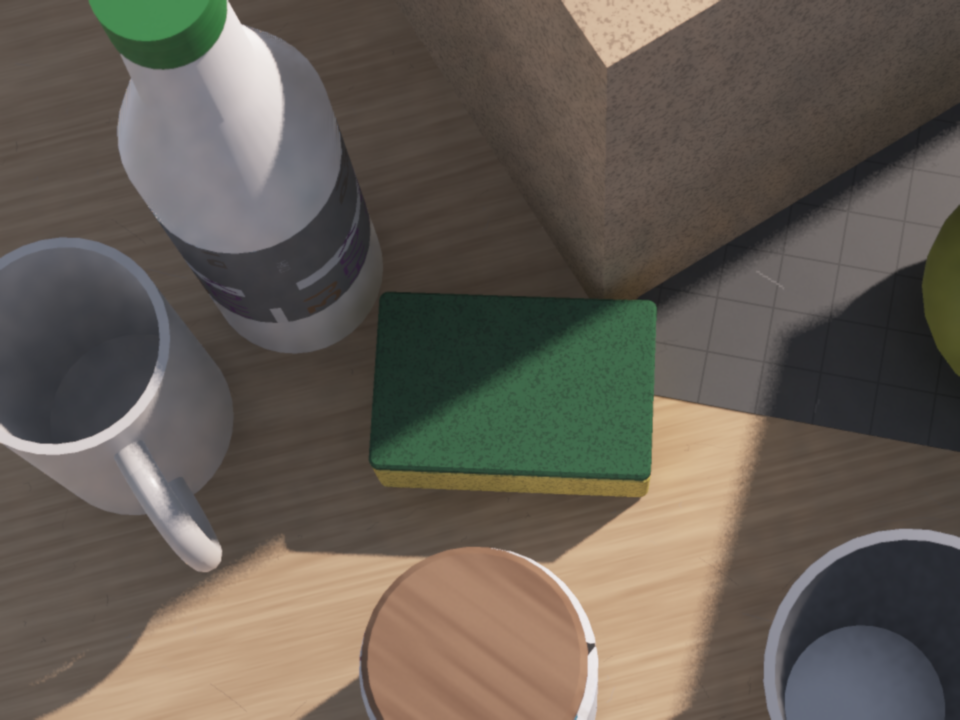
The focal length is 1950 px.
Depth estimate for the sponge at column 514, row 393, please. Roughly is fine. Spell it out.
Six hundred twenty-three millimetres.
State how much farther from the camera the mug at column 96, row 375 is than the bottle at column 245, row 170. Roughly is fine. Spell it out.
One hundred forty-nine millimetres.
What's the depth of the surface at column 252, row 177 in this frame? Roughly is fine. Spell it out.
Five hundred twenty-one millimetres.
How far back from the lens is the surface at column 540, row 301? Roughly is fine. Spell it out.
Six hundred thirty millimetres.
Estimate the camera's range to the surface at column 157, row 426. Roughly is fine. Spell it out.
Five hundred seventy-nine millimetres.
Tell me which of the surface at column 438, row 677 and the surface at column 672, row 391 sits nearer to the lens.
The surface at column 438, row 677.
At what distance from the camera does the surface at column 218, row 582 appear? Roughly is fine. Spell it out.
Six hundred fifty-one millimetres.
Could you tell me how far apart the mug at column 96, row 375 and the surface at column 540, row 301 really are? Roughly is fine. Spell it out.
One hundred fifty-seven millimetres.
